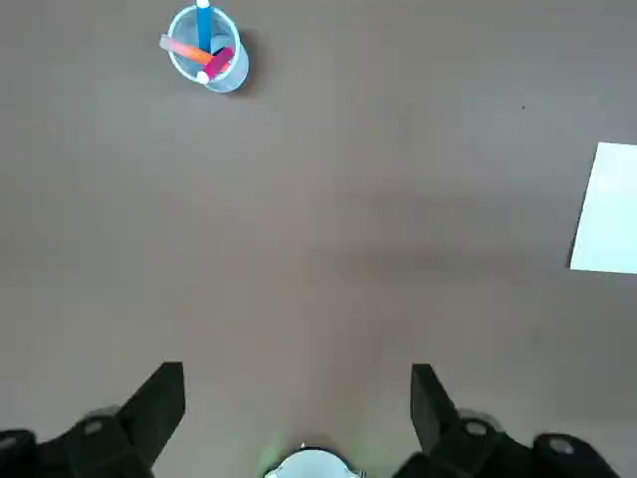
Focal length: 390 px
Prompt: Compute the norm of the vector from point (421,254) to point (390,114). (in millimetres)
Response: 234 millimetres

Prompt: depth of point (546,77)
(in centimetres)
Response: 58.4 centimetres

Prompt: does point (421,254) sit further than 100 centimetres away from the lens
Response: no

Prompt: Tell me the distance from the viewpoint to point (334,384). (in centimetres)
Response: 71.2 centimetres

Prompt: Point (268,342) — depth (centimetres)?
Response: 69.1 centimetres

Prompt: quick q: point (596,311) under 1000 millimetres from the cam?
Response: yes

